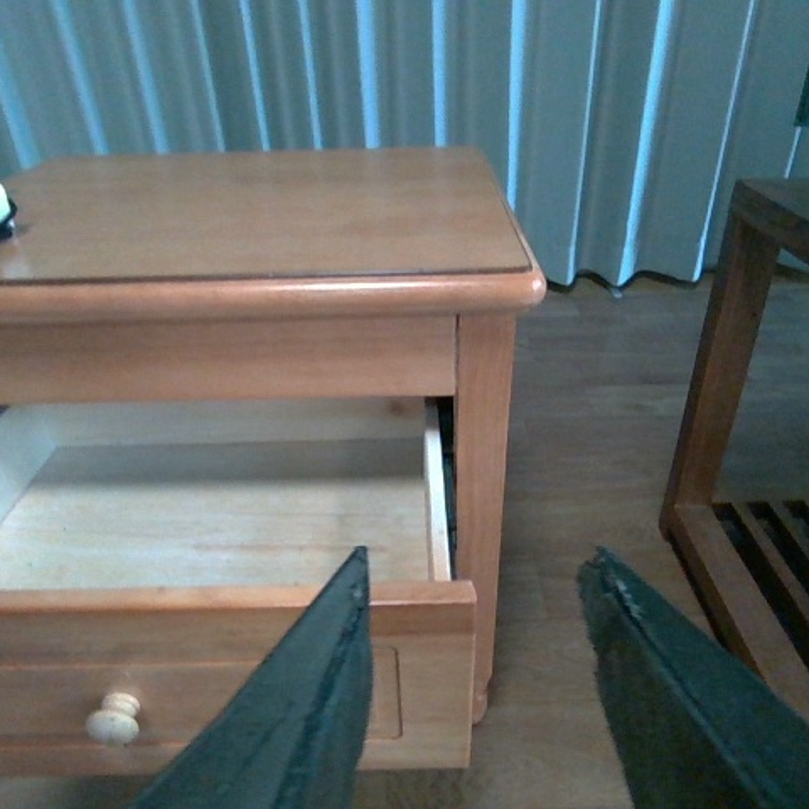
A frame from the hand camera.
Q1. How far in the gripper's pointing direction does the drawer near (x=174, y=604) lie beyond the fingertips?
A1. 150 mm.

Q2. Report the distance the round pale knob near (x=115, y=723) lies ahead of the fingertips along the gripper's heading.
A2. 132 mm.

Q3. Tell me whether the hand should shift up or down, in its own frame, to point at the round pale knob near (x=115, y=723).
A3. Down.

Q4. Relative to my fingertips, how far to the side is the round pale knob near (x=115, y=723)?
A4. 156 mm to the left.

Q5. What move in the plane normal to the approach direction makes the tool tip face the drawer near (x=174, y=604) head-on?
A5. 120 mm to the left and 165 mm down.

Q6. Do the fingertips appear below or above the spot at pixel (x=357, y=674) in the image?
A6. Above.

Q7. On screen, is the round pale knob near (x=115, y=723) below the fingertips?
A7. Yes.

